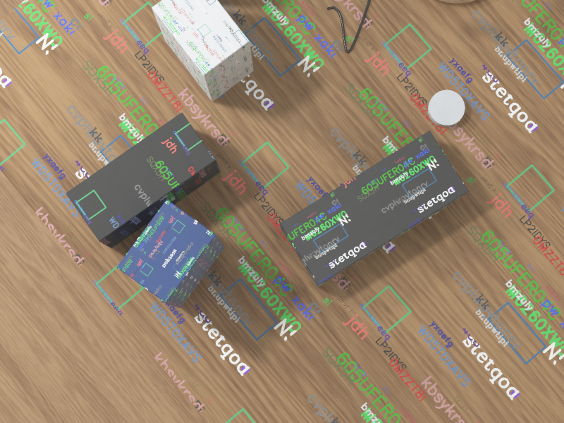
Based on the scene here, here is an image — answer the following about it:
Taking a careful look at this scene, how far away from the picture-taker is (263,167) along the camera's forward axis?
151.6 cm

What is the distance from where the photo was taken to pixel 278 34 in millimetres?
1532

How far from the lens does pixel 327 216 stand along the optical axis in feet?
4.775

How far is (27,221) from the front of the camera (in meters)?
2.145

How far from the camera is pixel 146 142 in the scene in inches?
55.84

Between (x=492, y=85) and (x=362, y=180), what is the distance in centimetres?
20.7

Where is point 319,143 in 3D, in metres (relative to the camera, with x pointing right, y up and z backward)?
(0.045, 0.081, -1.518)

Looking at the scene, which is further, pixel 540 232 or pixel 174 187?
pixel 540 232

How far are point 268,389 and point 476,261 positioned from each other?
0.939ft

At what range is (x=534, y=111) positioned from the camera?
152.0cm

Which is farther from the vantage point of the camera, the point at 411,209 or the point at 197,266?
the point at 411,209

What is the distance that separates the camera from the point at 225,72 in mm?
1434

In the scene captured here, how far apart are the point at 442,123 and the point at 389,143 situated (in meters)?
0.067

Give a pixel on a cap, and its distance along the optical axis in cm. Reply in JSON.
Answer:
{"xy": [446, 108], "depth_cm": 150.8}

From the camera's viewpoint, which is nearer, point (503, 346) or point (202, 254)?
point (202, 254)

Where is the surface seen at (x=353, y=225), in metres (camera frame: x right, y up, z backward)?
(0.081, -0.016, -1.454)

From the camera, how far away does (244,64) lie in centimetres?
146.2

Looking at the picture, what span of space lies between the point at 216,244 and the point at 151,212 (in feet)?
0.328
